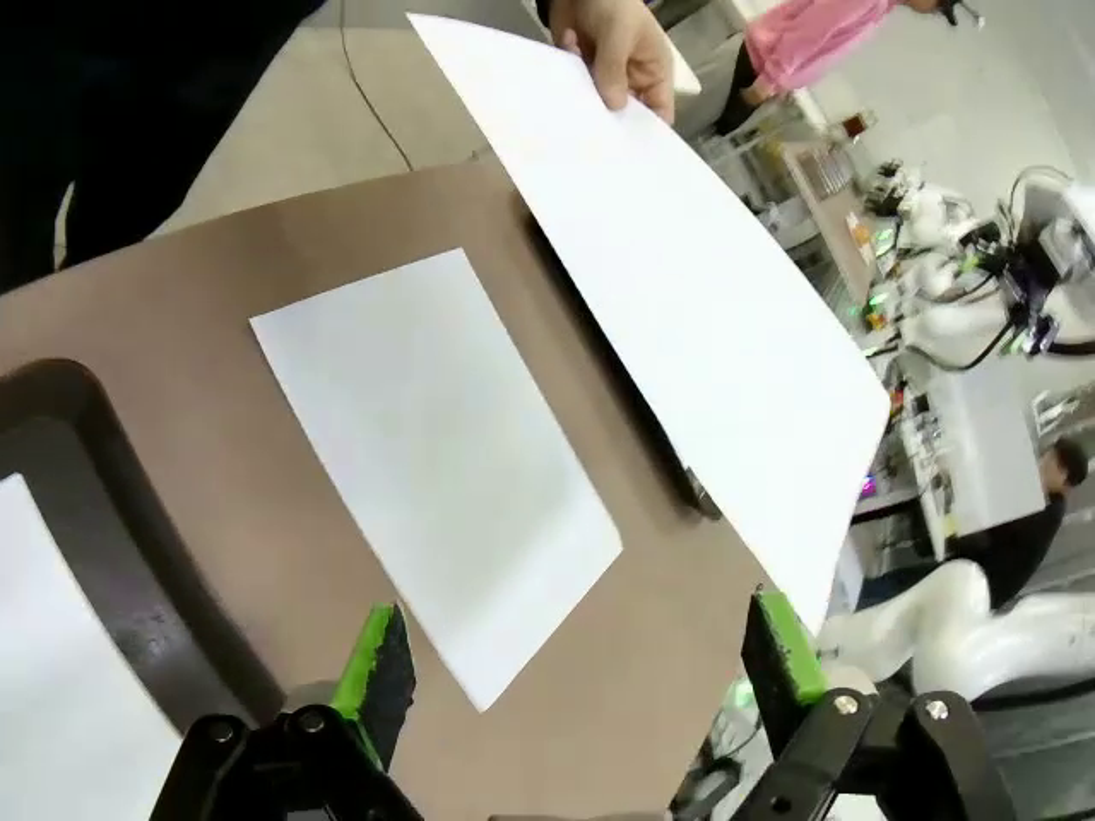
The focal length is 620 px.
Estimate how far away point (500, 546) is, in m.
0.444
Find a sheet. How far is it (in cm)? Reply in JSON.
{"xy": [89, 744], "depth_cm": 20.7}
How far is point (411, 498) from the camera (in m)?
0.401
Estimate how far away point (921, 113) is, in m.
3.830
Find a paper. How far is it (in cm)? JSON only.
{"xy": [442, 448], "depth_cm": 43.3}
